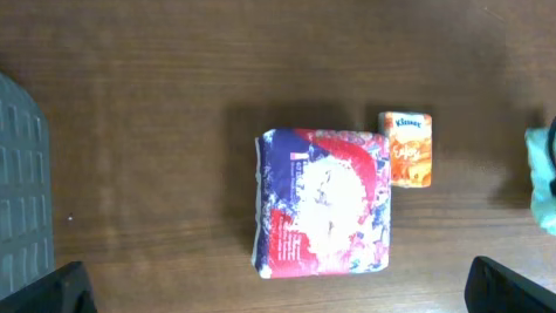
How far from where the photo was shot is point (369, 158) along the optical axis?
354 millimetres

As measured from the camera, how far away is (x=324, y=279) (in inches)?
15.79

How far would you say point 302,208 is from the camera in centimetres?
34.0

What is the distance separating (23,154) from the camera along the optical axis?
312mm

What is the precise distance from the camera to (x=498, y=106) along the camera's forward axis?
436 mm

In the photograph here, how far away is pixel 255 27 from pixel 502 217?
0.350 m

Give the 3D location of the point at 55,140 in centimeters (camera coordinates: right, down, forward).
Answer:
(-21.9, -1.6, 37.4)

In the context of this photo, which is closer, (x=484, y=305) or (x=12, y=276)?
(x=484, y=305)

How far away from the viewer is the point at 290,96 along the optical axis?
15.98 inches

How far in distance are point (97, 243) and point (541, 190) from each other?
1.460 ft

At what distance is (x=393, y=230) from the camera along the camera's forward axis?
1.355 ft

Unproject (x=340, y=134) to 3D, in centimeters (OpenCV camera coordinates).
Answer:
(5.9, -2.1, 35.8)

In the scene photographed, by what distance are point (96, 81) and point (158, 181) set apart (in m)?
0.118

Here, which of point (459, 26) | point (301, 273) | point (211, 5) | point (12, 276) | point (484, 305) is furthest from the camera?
point (459, 26)

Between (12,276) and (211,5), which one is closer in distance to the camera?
(12,276)

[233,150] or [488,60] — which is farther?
[488,60]

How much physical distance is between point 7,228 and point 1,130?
2.77 inches

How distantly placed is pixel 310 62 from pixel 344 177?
13.9cm

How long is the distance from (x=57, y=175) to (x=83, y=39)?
0.139 meters

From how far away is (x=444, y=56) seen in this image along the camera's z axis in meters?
0.431

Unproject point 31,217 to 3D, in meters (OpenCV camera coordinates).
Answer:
(-0.202, 0.050, 0.313)

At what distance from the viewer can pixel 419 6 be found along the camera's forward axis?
1.411 feet

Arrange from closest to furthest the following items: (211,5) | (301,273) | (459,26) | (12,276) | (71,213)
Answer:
(12,276), (301,273), (71,213), (211,5), (459,26)
